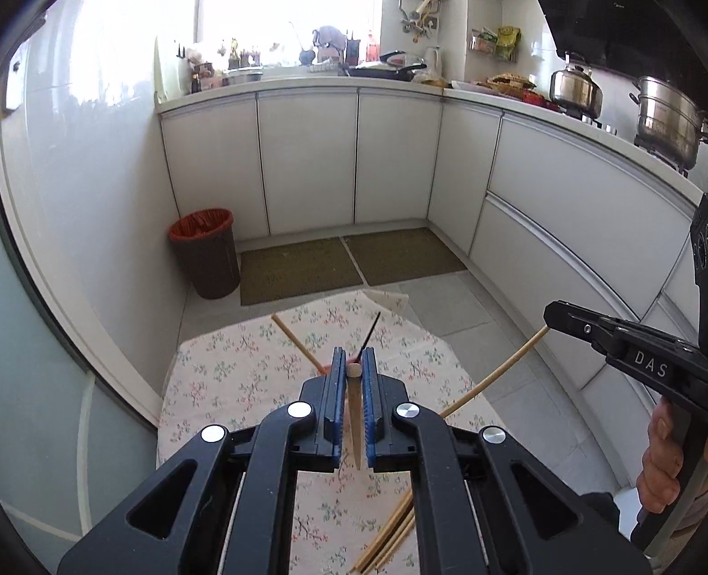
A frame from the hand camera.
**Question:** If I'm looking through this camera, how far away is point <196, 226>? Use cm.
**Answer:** Roughly 99.1 centimetres.

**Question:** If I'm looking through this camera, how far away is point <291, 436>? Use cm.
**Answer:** Roughly 7.0 centimetres.

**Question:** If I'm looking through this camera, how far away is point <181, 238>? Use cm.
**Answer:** Roughly 81.2 centimetres.

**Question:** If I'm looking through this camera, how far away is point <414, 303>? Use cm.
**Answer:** Roughly 104.9 centimetres.

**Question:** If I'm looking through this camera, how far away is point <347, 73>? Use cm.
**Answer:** Roughly 109.7 centimetres.

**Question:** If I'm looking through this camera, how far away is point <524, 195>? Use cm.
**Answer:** Roughly 76.1 centimetres.

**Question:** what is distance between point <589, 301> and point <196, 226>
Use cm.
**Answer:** Around 140.5 centimetres, point to point.

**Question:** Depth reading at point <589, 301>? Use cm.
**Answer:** The camera is 58.0 centimetres from point <589, 301>.

